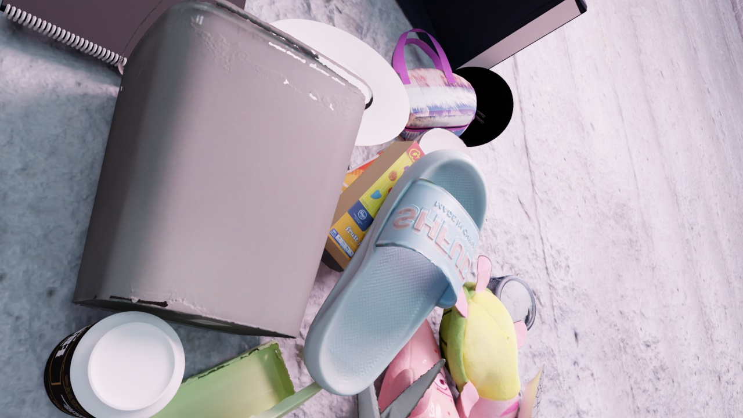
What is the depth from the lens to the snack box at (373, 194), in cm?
52.3
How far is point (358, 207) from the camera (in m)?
0.541
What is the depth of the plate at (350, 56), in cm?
64.8
